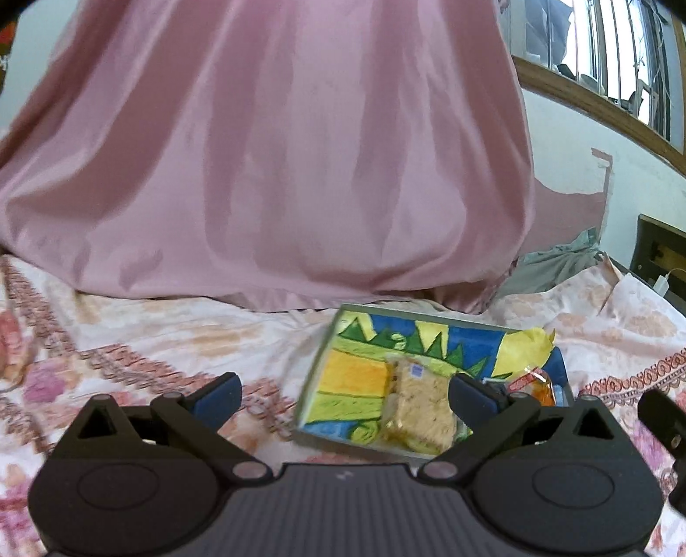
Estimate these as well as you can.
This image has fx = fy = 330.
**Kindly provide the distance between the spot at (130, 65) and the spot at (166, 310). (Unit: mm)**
around 432 mm

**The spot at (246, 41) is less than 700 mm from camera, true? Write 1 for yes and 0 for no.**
1

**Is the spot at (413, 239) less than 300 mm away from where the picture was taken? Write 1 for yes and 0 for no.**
0

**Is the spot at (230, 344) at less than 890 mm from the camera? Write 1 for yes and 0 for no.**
1

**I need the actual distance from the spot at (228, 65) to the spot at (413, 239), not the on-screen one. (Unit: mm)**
around 491 mm

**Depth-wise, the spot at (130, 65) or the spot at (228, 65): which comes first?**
the spot at (130, 65)

